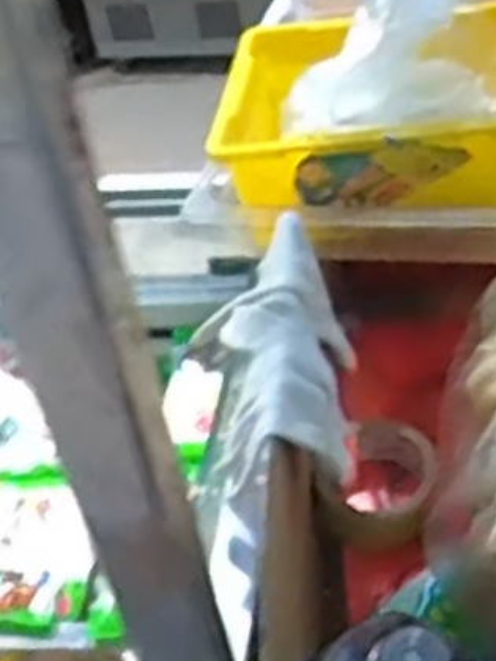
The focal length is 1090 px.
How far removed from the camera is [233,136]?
0.872 meters

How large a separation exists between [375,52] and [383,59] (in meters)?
0.011

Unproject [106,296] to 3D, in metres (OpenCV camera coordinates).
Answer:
(-0.041, -0.010, 0.324)

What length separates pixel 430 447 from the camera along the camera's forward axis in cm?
82.9

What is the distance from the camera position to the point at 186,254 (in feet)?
4.246

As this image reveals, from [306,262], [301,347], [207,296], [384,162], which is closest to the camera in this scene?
[301,347]

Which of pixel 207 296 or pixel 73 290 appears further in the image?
pixel 207 296

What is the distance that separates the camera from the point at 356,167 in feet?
2.860

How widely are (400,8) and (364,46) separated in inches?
1.62

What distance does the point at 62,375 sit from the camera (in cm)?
34.6

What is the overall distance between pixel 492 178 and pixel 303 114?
157 mm

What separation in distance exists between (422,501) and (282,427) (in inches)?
8.55

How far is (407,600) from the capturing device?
77.6cm

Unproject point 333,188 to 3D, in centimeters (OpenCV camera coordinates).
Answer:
(7.0, -11.8, 89.0)

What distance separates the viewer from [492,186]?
0.841m

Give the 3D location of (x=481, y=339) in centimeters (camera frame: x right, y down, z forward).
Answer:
(18.0, 0.7, 83.3)

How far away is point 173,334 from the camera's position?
1275mm

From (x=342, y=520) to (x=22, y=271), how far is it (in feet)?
1.761

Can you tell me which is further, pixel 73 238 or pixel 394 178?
pixel 394 178

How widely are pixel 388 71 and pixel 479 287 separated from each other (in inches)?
9.37

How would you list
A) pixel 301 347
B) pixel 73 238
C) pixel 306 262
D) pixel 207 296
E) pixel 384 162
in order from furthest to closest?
pixel 207 296, pixel 384 162, pixel 306 262, pixel 301 347, pixel 73 238

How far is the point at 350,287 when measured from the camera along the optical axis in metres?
1.112
